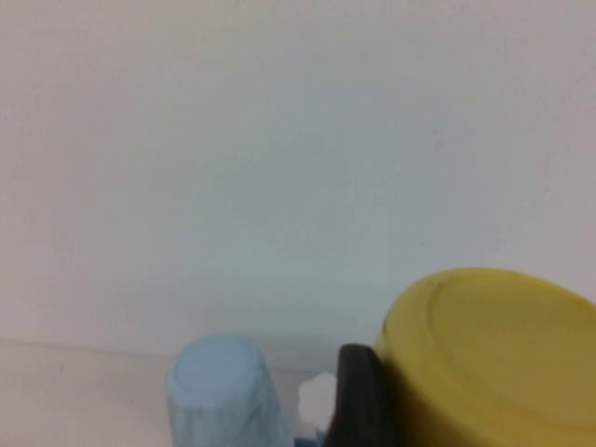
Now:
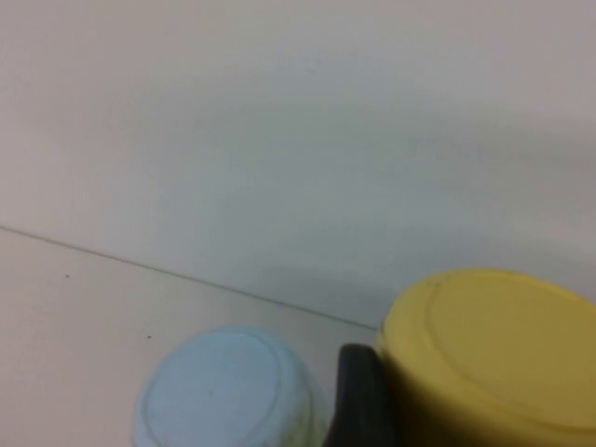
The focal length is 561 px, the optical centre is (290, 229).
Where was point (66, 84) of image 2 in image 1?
[54, 187]
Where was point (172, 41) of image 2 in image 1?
[130, 154]
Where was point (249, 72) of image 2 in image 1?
[179, 169]
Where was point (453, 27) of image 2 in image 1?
[289, 136]
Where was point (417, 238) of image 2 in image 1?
[293, 266]
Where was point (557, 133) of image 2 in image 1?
[353, 188]
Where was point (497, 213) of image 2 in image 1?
[335, 241]
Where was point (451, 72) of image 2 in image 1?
[293, 159]
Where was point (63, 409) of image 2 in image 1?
[50, 423]
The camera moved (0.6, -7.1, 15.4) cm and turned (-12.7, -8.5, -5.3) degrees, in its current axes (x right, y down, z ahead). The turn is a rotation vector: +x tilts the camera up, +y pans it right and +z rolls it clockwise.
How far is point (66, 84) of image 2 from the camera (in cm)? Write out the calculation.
Same point in image 1: (54, 187)
Lens distortion: small
Without the rotation = (54, 187) rotated by (12.7, 8.5, 5.3) degrees = (149, 45)
Parallax in x = 149 - 66 = 83 px
Pixels from centre = 149 - 290 = -141 px
Depth = (focal length * move right - pixels from centre * move ahead) / parallax = (561 * 0.6 - (-141) * 15.4) / 83 = (336.6 - (-2171.4)) / 83 = 2508 / 83 = 30.2 cm
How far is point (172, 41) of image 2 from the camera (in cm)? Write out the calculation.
Same point in image 1: (130, 154)
Lens distortion: small
Without the rotation = (130, 154) rotated by (12.7, 8.5, 5.3) degrees = (224, 14)
Parallax in x = 224 - 172 = 52 px
Pixels from centre = 224 - 290 = -66 px
Depth = (focal length * move right - pixels from centre * move ahead) / parallax = (561 * 0.6 - (-66) * 15.4) / 52 = (336.6 - (-1016.4)) / 52 = 1353 / 52 = 26.0 cm
